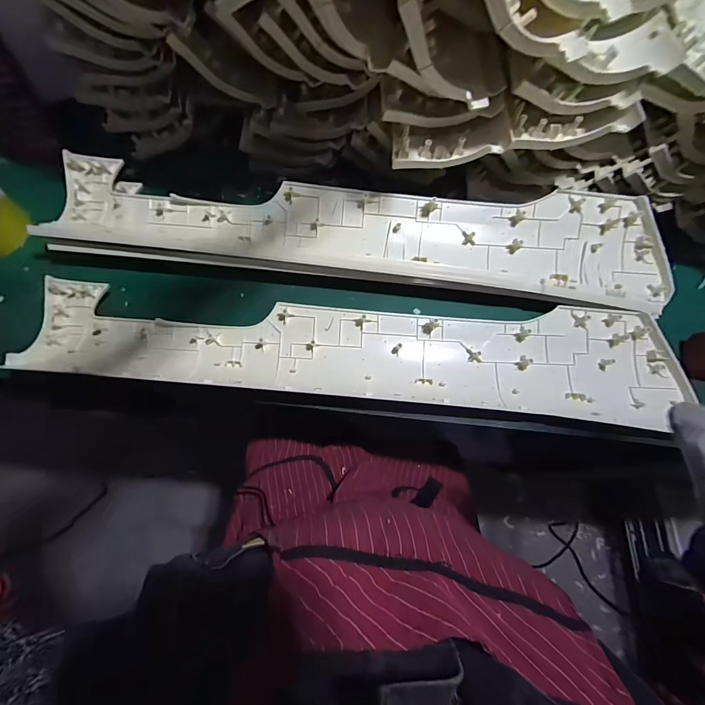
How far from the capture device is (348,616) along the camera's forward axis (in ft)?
0.671

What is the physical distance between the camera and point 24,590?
27.50 inches

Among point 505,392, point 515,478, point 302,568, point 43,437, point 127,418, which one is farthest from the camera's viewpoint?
point 515,478

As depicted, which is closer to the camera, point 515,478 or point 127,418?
point 127,418

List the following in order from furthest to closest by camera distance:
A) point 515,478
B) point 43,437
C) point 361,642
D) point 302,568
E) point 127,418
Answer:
point 515,478 → point 127,418 → point 43,437 → point 302,568 → point 361,642

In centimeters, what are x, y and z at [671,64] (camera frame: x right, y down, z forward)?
(31.8, -28.8, 35.5)

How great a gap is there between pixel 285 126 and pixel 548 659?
606 mm

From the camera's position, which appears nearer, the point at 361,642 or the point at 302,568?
the point at 361,642

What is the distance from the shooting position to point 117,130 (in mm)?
517

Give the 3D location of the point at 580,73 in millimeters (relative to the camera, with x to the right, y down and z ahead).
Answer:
(244, -300, 380)

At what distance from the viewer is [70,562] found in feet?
2.525

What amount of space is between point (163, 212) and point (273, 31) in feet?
0.844

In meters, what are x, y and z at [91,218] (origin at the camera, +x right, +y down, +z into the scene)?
(-0.373, -0.192, 0.481)

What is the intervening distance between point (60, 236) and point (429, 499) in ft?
2.171

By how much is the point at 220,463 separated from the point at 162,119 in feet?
2.788

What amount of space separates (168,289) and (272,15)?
0.341 m

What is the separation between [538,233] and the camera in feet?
1.593

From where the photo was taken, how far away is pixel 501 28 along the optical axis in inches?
12.17

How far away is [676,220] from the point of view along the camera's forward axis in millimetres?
517

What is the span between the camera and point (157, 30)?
400 millimetres

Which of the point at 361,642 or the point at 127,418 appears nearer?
the point at 361,642

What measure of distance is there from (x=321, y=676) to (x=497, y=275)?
455 millimetres

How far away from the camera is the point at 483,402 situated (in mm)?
419
